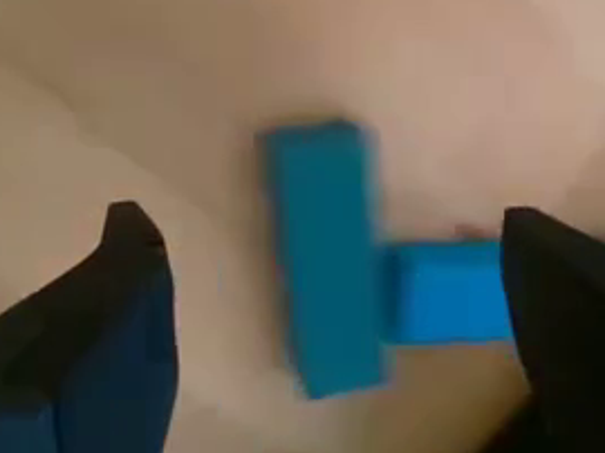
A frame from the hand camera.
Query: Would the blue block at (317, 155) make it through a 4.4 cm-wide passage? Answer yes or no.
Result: yes
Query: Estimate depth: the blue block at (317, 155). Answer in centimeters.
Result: 17.7
